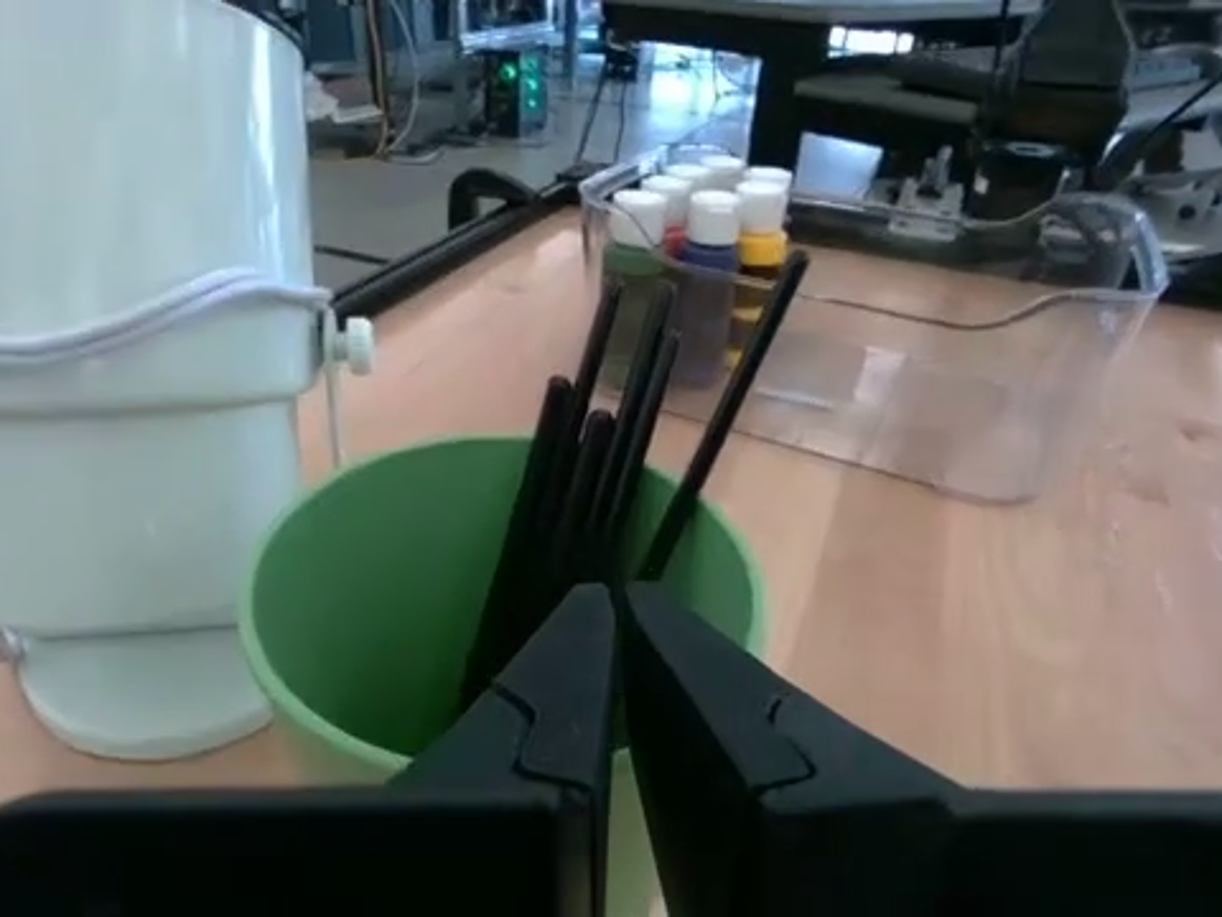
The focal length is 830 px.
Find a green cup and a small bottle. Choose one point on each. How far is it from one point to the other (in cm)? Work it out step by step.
Green cup: pixel (360, 615), depth ≈ 17.2 cm
Small bottle: pixel (711, 258), depth ≈ 41.2 cm
Offset in the image plane ≈ 18.4 cm
Depth offset = 41.2 - 17.2 = 24.0 cm
Distance = √(offset in the image plane² + depth offset²) = √(18.4² + 24.0²) = 30.2 cm
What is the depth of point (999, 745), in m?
0.261
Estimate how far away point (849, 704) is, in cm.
27.4
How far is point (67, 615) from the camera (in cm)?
21.1
